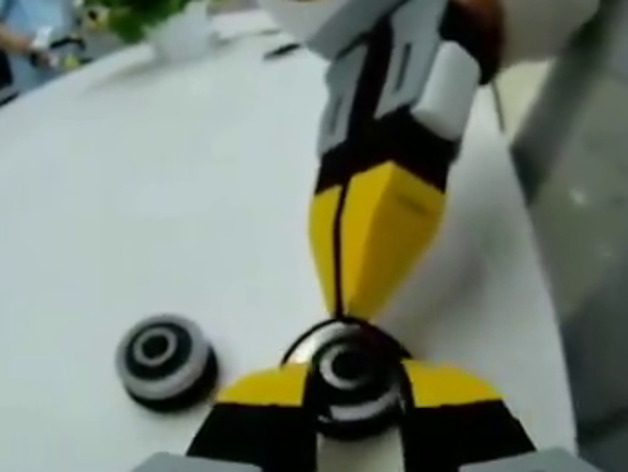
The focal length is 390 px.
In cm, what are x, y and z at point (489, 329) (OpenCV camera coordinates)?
(7.7, 4.4, 15.8)

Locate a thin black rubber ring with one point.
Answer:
[338, 331]

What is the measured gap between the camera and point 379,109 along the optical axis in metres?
0.134

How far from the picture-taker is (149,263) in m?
0.224

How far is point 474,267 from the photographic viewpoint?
19.0 centimetres

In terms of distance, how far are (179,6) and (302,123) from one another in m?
0.531

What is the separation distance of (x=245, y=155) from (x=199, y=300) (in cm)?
16.8

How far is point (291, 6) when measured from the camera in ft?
0.499

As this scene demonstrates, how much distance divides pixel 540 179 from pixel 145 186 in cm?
31.7

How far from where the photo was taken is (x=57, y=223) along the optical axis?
275mm

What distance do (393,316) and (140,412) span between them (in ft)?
0.399

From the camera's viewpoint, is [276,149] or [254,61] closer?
[276,149]

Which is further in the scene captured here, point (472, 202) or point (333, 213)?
point (472, 202)

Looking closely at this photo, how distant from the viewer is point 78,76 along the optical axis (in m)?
0.930

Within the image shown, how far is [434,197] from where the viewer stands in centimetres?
12.3

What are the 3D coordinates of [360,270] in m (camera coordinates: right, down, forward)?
(0.014, 0.011, 0.118)

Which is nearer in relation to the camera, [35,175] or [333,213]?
[333,213]

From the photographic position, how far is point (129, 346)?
0.149 metres
